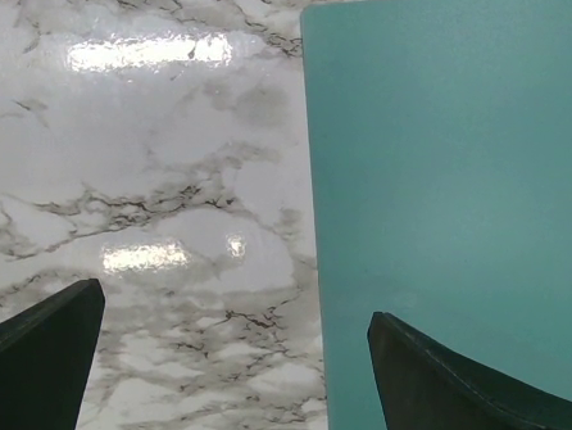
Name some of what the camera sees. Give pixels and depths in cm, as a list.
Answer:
- folder (490, 212): 30.2 cm

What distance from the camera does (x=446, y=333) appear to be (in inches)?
12.49

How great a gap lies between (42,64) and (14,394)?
7.39 inches

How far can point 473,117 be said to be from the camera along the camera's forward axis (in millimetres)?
285

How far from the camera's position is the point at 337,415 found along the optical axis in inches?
12.49

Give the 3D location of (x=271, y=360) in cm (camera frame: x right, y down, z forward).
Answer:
(-0.9, 8.8, 29.8)

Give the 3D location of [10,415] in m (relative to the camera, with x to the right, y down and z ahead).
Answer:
(-0.053, 0.039, 0.090)

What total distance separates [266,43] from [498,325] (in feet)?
0.73

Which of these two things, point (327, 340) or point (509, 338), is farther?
point (509, 338)

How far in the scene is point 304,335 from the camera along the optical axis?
298mm

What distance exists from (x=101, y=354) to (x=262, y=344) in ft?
0.30

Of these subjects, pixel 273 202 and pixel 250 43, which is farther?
pixel 273 202

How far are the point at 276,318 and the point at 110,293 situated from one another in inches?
3.75

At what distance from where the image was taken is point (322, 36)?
10.17 inches

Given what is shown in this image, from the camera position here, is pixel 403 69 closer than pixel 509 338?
Yes

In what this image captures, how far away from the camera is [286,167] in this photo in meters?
0.27

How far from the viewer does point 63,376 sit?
117 millimetres

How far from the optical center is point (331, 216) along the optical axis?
0.28 m
